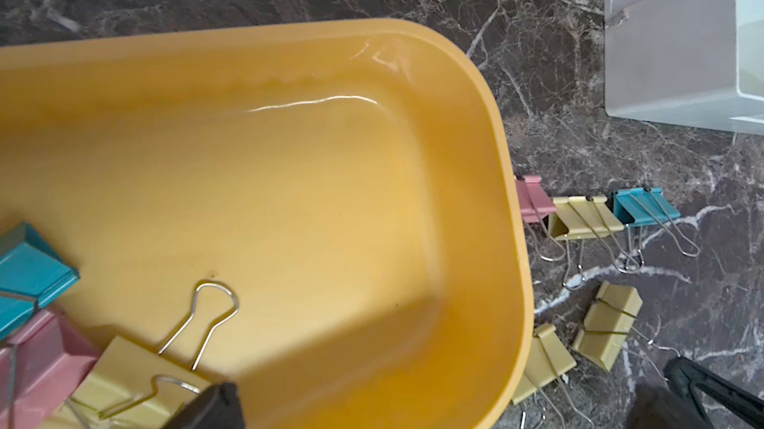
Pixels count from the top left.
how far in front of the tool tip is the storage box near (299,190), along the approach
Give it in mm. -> 118 mm or so.
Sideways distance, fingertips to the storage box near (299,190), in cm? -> Should be 6.4 cm left.
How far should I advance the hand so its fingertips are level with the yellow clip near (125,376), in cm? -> 4.8 cm ahead.
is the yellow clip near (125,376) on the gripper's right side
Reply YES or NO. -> NO
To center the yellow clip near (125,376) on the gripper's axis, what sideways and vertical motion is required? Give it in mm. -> Shift 114 mm left and 51 mm down.
